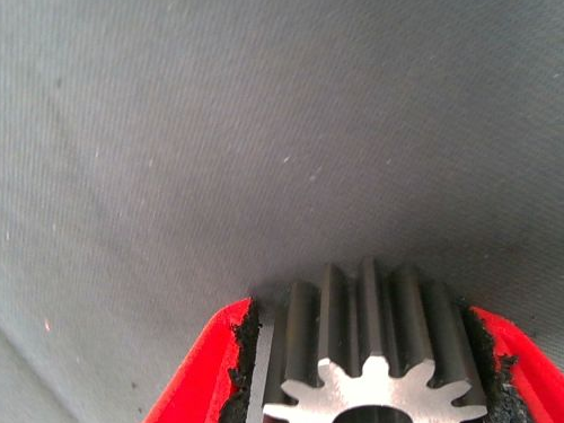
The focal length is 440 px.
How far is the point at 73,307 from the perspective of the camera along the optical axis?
0.340ft

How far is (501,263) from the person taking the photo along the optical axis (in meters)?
0.085

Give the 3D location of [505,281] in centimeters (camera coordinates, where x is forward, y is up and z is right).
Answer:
(8.7, -1.4, 4.6)

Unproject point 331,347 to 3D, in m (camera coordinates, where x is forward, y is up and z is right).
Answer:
(0.074, -0.023, 0.008)

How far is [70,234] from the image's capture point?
0.092 meters

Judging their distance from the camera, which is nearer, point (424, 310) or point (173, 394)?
point (173, 394)

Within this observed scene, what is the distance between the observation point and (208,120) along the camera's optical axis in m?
0.075

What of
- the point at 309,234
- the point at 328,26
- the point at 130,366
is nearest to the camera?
the point at 328,26

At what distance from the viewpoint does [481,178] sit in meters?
0.075

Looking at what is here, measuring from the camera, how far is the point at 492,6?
0.061 metres

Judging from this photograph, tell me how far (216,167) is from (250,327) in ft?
0.109

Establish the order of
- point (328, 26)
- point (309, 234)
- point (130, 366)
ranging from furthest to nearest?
point (130, 366), point (309, 234), point (328, 26)

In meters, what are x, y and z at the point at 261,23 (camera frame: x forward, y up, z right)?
(0.066, 0.028, -0.003)

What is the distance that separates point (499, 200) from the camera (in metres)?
0.077

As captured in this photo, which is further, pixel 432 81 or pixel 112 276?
pixel 112 276

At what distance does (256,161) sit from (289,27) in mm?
23

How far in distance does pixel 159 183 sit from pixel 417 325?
5.4cm

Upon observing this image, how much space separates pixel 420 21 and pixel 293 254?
48mm

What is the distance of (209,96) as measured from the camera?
2.86 inches

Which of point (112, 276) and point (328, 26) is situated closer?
point (328, 26)

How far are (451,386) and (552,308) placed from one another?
0.035m

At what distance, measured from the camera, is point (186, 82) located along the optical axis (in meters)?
0.072

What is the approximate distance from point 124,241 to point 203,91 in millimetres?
37
